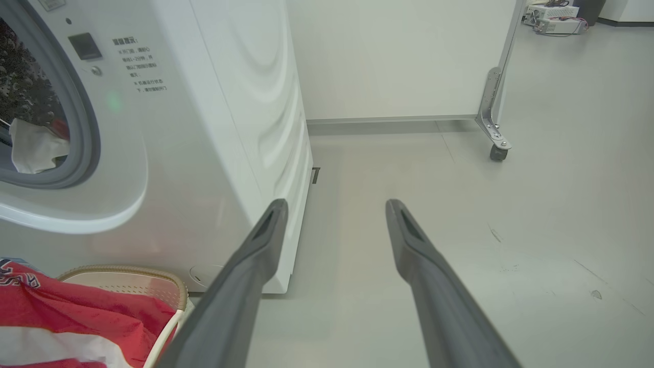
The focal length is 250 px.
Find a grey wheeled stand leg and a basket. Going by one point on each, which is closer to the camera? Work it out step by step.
Grey wheeled stand leg: pixel (484, 119), depth ≈ 87.1 cm
Basket: pixel (119, 279), depth ≈ 46.3 cm
Comparison: 46.3 < 87.1
Closer to the camera: basket
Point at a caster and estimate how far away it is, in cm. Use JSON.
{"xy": [498, 154], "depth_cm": 77.5}
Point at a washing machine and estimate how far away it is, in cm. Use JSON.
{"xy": [155, 82], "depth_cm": 22.6}
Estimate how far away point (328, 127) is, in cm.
113.2
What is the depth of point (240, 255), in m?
0.08
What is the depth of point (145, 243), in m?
0.41
